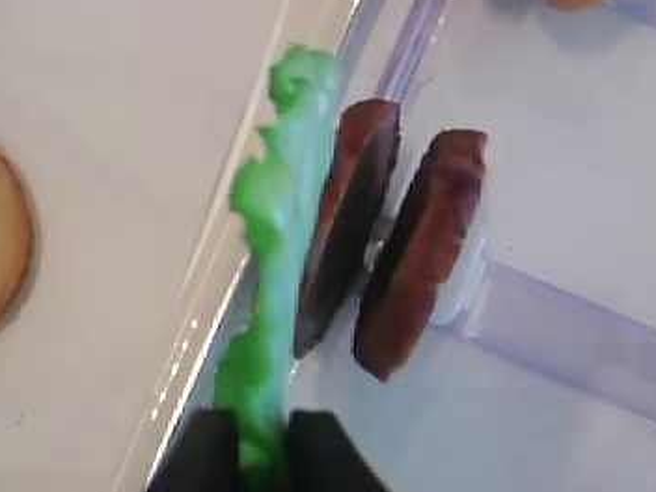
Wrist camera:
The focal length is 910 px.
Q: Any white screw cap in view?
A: Nope
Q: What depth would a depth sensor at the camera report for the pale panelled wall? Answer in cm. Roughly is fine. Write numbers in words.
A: No pale panelled wall in this image
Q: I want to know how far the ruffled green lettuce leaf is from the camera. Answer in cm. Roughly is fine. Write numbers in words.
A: Twelve centimetres
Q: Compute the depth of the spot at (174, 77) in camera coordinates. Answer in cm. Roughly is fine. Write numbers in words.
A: Thirty-seven centimetres
